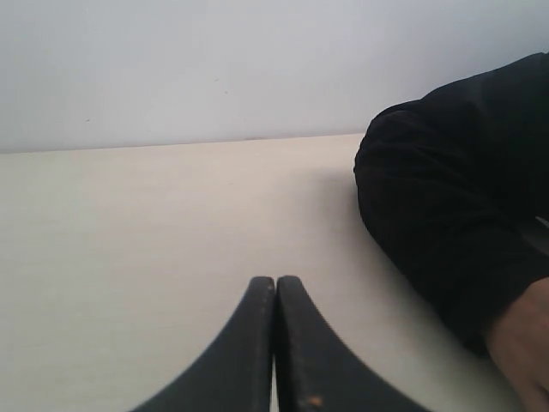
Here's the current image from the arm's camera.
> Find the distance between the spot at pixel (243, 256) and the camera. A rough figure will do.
Somewhere near 45 cm.
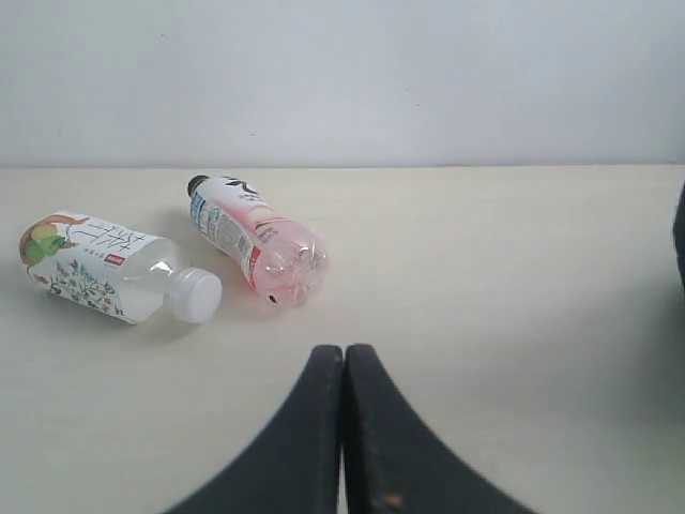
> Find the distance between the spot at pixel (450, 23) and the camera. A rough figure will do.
Somewhere near 61 cm.
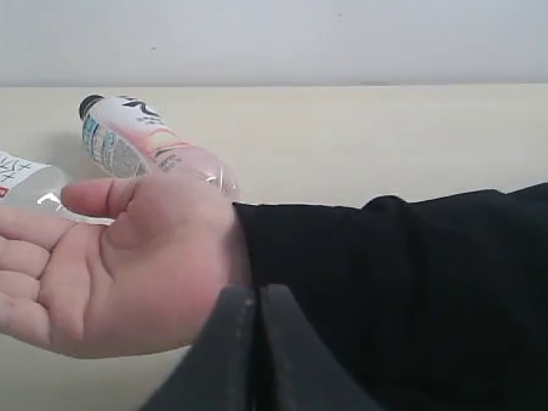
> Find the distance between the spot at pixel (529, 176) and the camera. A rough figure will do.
Somewhere near 54 cm.
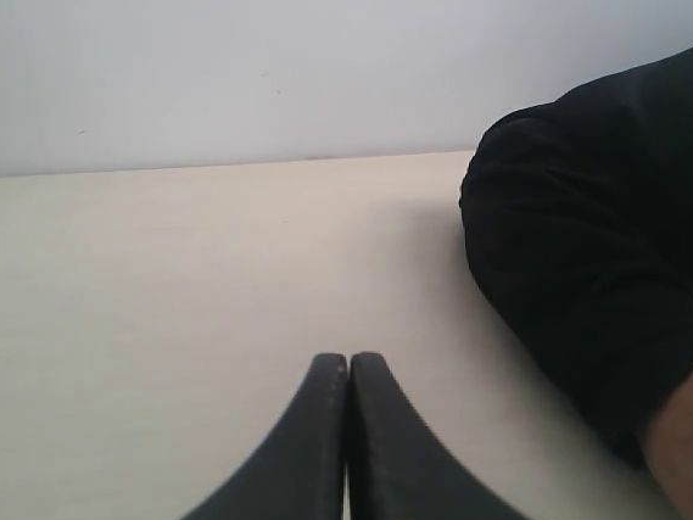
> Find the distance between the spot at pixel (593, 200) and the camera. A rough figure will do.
Somewhere near 41 cm.
